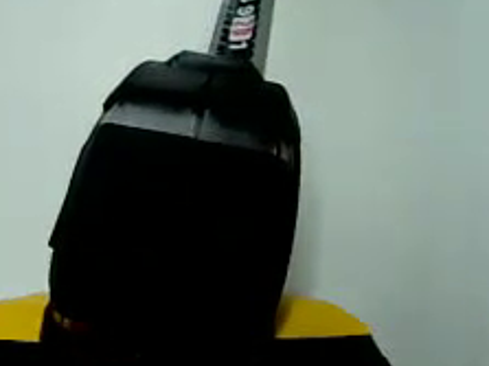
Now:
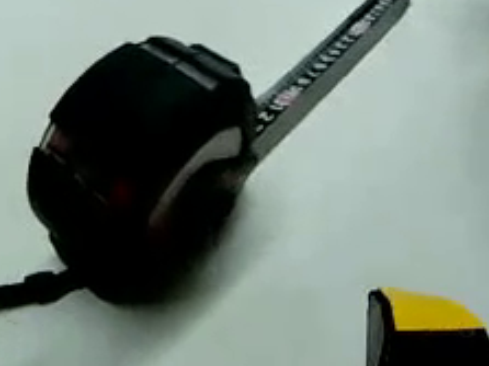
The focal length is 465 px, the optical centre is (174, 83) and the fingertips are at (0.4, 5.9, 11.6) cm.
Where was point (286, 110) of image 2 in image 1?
[253, 43]
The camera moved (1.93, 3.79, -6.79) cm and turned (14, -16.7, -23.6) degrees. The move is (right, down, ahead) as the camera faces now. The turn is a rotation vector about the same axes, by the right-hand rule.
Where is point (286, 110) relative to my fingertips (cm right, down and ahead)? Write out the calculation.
Same point in image 1: (253, 43)
Lens distortion: small
With the camera's turn undone = (253, 43) rotated by (-14, 16.7, 23.6) degrees = (390, 226)
Shift in y = 226 − 110 = 116 px
Pixels from centre = 226 − 83 = 143 px
Depth = (focal length × move down − pixels from centre × move ahead) / shift = (465 × 3.79 − 143 × (-6.79)) / 116 = (1762.35 − (-970.97)) / 116 = 2733.32 / 116 = 23.6 cm
Right of the camera = (x − centre x) × depth / focal length = (286 − 174) × 23.6 / 465 = 5.7 cm
Down from the camera = (y − centre y) × depth / focal length = (110 − 83) × 23.6 / 465 = 1.4 cm
Offset = (right, down, depth) − fingertips = (5.7, 1.4, 23.6) − (0.4, 5.9, 11.6) = (5.3, -4.5, 12.0) cm
Would the fingertips close on that exact spot? no
